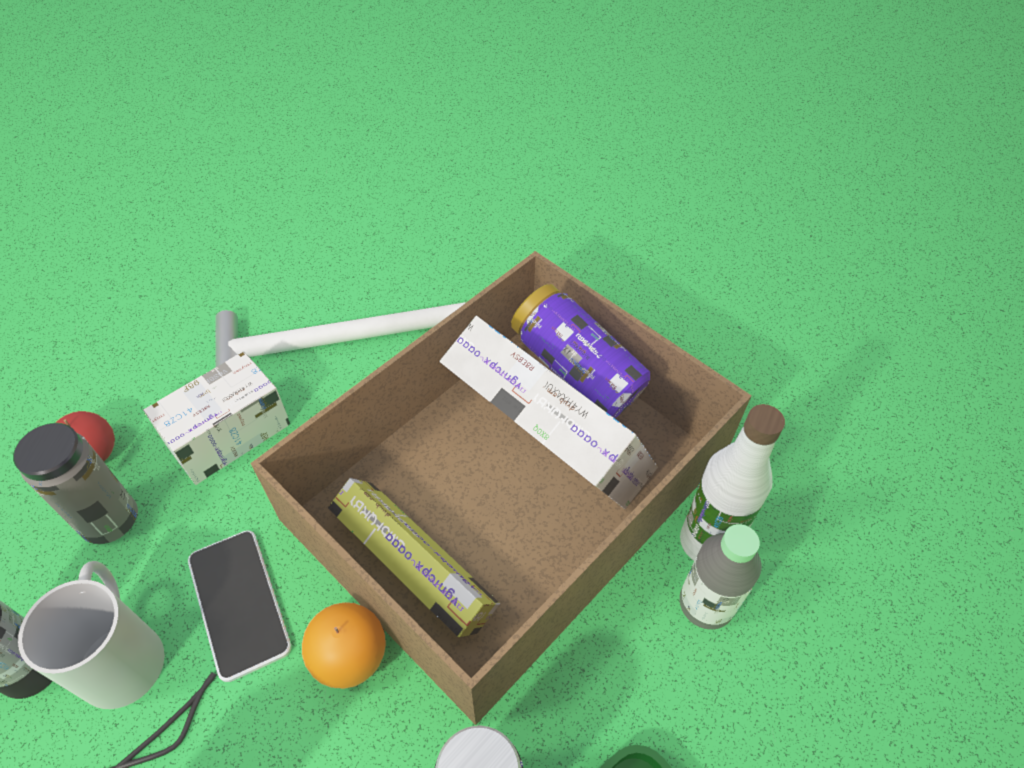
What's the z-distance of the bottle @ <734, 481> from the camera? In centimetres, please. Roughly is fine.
70
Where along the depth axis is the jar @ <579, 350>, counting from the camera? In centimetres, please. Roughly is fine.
80
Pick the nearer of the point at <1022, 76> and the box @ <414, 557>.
box @ <414, 557>
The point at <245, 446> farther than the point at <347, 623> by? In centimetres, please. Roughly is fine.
18
